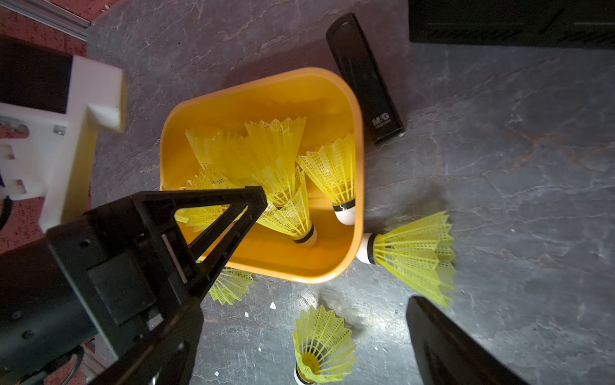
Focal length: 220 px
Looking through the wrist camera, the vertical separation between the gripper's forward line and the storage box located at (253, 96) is 7 cm up.
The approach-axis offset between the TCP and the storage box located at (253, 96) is 17 cm.
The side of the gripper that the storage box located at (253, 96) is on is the left.
